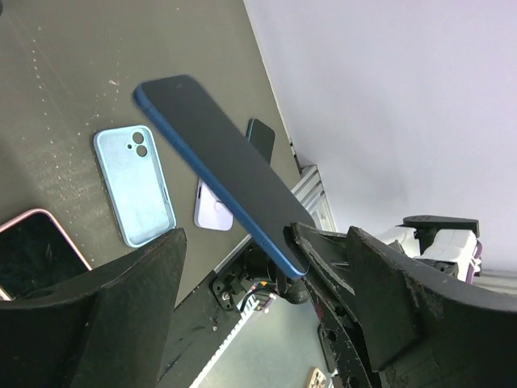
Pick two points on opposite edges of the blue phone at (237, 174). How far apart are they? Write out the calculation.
Real size ~ 12.3 cm
Opposite edges: (156, 80), (291, 236)
Size in the image = sqrt((291 - 156)**2 + (236 - 80)**2) = 206 px
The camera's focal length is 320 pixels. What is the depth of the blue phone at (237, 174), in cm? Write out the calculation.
Distance = focal length * real size / size in the image = 320 * 12.3 / 206 = 19.1 cm
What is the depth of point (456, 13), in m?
0.477
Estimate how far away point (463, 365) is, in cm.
6.3
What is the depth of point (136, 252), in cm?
10.9
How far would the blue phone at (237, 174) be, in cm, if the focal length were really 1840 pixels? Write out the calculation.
Distance = focal length * real size / size in the image = 1840 * 12.3 / 206 = 109.9 cm
